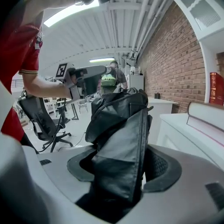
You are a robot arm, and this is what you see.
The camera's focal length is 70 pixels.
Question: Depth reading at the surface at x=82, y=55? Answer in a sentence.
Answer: The surface at x=82, y=55 has a depth from the camera of 2.54 meters.

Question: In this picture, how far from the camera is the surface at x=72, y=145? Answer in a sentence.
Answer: The depth of the surface at x=72, y=145 is 1.10 meters.

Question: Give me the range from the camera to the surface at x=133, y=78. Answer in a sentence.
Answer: The distance between the lens and the surface at x=133, y=78 is 2.05 meters.

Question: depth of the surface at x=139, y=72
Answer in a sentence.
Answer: In this image, the depth of the surface at x=139, y=72 is roughly 2.46 meters.

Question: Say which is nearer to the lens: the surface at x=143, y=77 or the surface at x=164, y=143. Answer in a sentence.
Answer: Between the surface at x=164, y=143 and the surface at x=143, y=77, the nearer to the camera turns out to be the surface at x=164, y=143.

